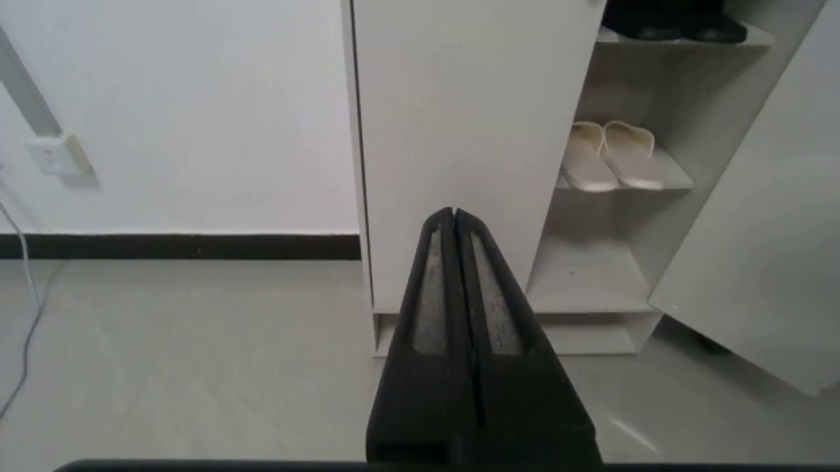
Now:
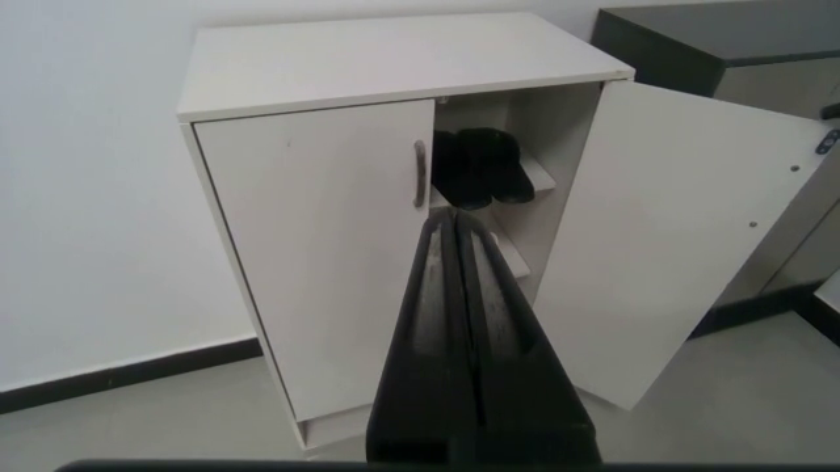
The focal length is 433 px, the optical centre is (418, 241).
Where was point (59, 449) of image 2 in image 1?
[140, 302]
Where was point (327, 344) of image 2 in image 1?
[432, 198]
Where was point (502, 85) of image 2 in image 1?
out of view
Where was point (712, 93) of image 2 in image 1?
out of view
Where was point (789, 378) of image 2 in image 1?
out of view
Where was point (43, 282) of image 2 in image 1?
[153, 114]
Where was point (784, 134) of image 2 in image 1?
out of view
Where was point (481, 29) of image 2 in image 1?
out of view
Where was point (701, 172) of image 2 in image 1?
out of view
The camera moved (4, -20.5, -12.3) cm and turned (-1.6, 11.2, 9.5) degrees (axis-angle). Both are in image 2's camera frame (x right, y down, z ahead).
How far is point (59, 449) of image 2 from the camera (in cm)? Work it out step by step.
Same point in image 1: (140, 302)
Lens distortion: small
With the camera's turn undone = (140, 302) rotated by (1.6, -11.2, -9.5) degrees = (20, 358)
Disparity in y = 358 - 449 = -91 px
Pixels from centre = 358 - 241 = 117 px
Depth = (focal length × move down - pixels from centre × move ahead) / disparity = (433 × (-20.5) - 117 × (-12.3)) / (-91) = (-8876.5 - (-1439.1)) / (-91) = -7437.4 / (-91) = 81.7 cm
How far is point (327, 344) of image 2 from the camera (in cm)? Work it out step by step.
Same point in image 1: (432, 198)
Lens distortion: small
With the camera's turn undone = (432, 198) rotated by (1.6, -11.2, -9.5) degrees = (339, 190)
Disparity in y = 190 - 344 = -154 px
Pixels from centre = 190 - 241 = -51 px
Depth = (focal length × move down - pixels from centre × move ahead) / disparity = (433 × (-20.5) - (-51) × (-12.3)) / (-154) = (-8876.5 - 627.3) / (-154) = -9503.8 / (-154) = 61.7 cm
